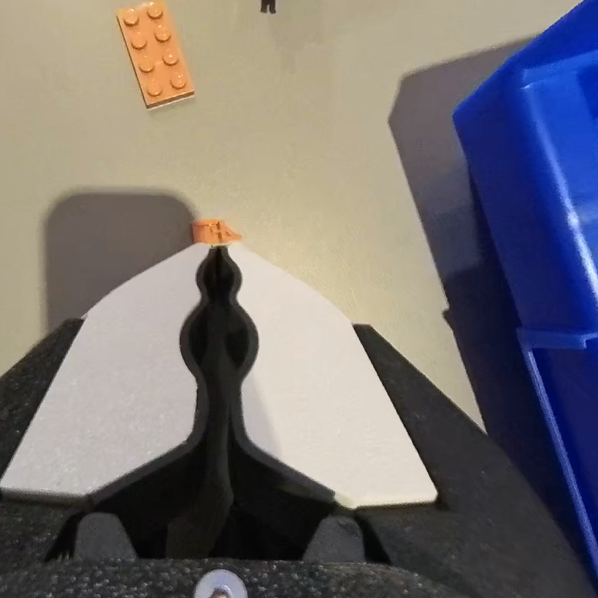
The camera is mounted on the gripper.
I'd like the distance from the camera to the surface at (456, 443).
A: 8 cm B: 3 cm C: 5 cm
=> A: 8 cm
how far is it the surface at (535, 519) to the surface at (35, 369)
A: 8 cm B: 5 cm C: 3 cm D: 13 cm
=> A: 8 cm
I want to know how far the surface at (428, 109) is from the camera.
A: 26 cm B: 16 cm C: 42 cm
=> B: 16 cm
